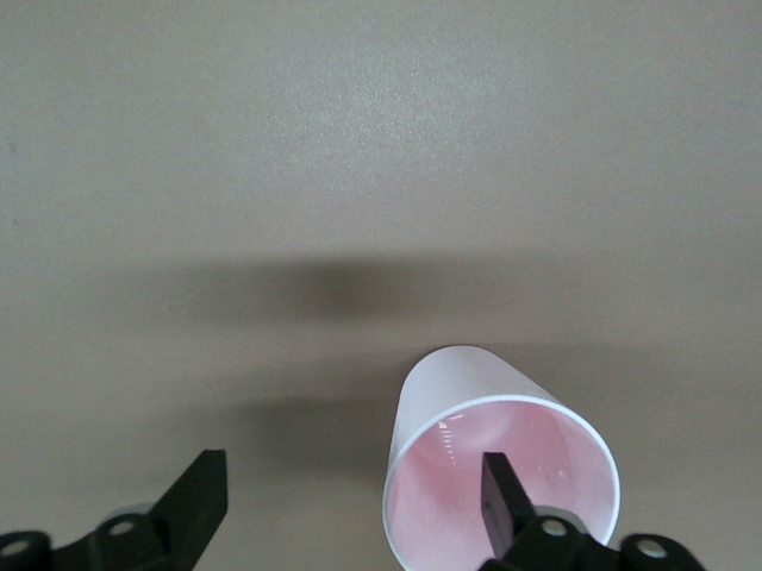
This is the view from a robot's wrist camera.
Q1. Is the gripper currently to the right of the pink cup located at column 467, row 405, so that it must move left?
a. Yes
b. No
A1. b

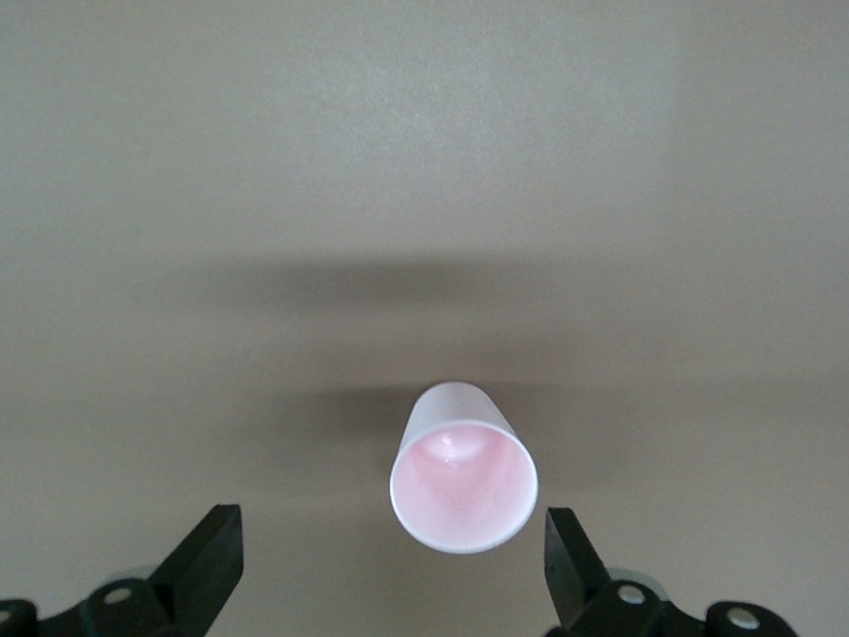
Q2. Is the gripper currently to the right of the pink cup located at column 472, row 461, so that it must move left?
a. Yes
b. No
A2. b

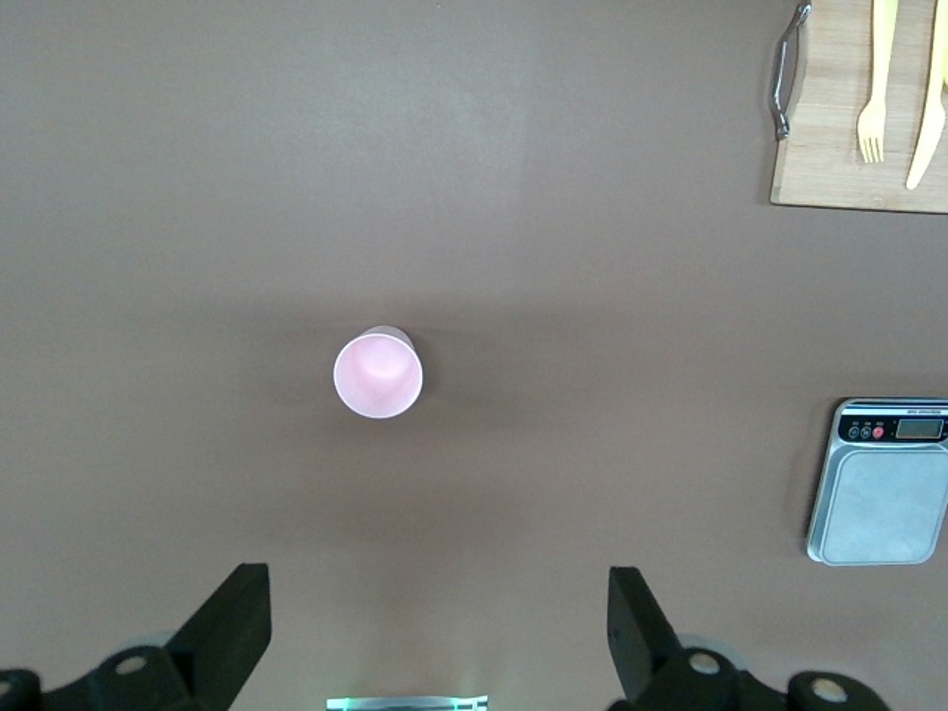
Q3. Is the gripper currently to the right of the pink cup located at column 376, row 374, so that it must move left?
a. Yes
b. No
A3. a

